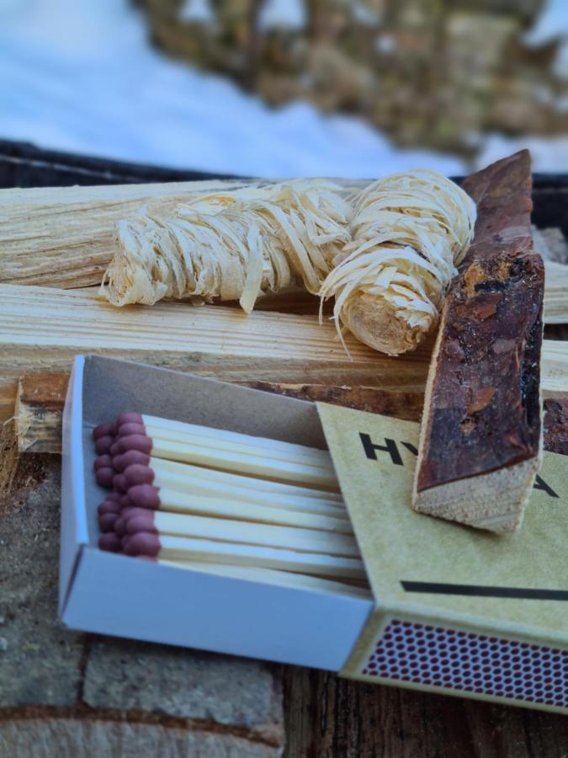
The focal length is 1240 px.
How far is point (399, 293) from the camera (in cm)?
30.9
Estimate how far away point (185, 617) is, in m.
0.24
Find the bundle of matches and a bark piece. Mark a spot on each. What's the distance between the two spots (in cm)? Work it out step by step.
Bundle of matches: at (222, 501), depth ~ 26.2 cm
Bark piece: at (487, 366), depth ~ 28.0 cm
Difference across the image ~ 6.6 cm
Depth difference = 28.0 - 26.2 = 1.8 cm
Total distance = sqrt(difference across the image**2 + depth difference**2) = sqrt(6.6**2 + 1.8**2) = 6.8 cm
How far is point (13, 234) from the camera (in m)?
0.33
